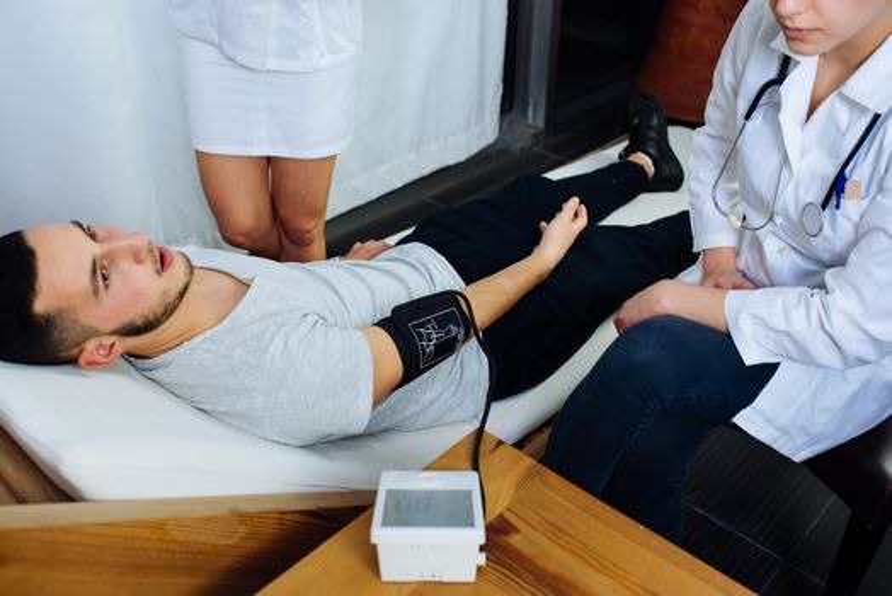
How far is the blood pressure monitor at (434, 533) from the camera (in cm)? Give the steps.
Edge pixels: (370, 530), (485, 531)
True span ≈ 12.1 cm
Span in the image = √((485 - 370)² + (531 - 530)²) = 115 px
Focal length ≈ 780 px
Distance from the camera = focal length · true span / span in the image = 780 · 12.1 / 115 = 82.1 cm
